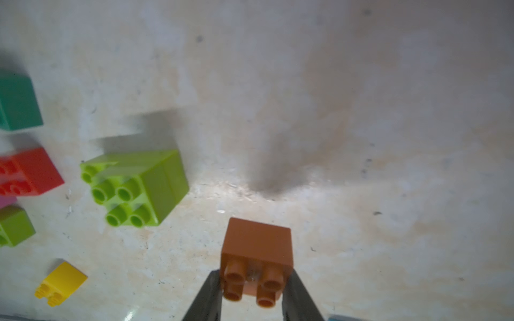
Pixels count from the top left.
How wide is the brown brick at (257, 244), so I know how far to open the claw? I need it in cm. 3.1
